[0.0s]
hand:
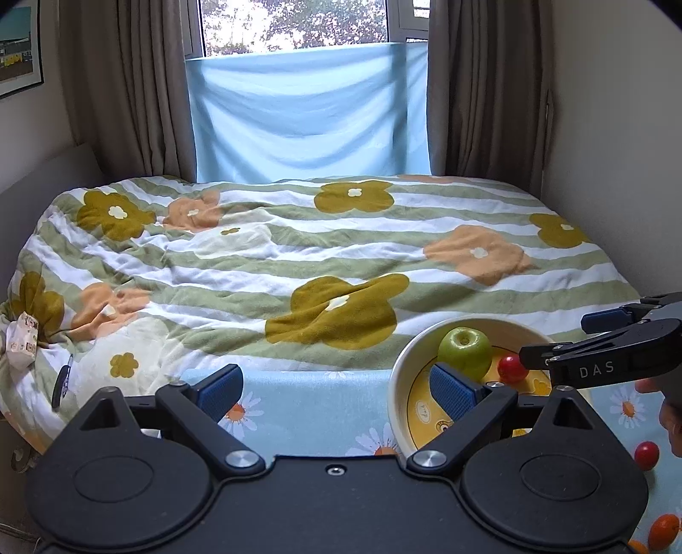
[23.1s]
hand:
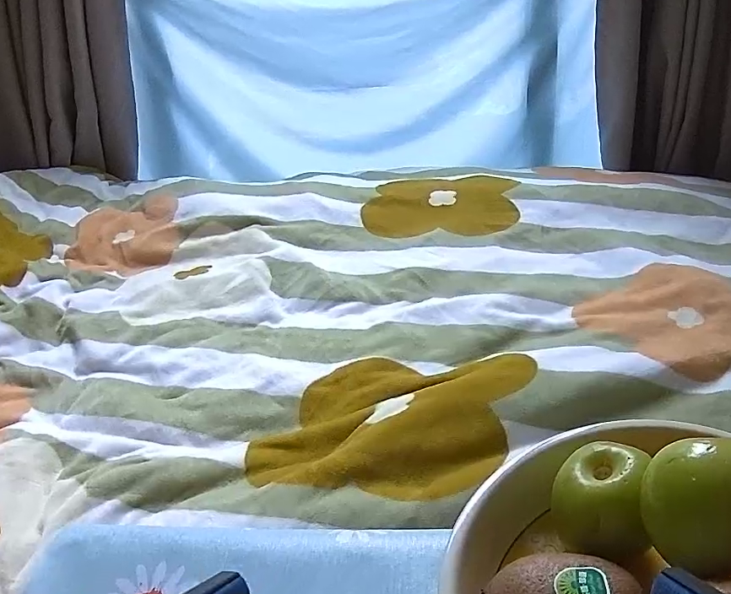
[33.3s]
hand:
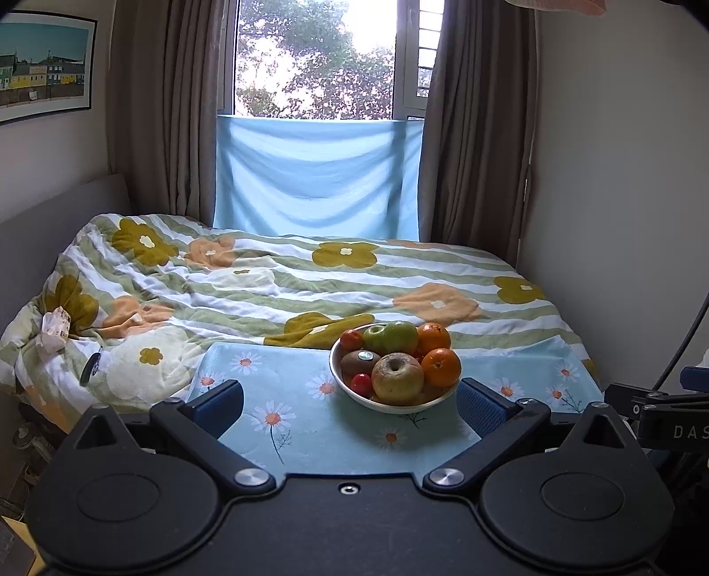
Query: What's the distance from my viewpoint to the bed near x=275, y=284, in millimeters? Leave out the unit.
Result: 1138
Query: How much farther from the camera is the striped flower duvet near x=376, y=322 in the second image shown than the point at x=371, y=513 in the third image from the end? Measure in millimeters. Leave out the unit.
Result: 757
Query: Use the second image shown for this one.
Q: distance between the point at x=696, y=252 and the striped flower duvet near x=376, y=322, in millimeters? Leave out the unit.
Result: 517
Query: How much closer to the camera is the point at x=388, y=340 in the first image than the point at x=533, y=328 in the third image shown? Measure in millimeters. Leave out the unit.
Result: 335
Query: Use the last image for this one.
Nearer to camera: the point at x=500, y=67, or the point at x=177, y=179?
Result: point at x=500, y=67
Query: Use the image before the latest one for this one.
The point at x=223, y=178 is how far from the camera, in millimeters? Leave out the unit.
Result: 1572
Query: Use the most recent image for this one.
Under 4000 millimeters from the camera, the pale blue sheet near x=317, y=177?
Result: Yes.
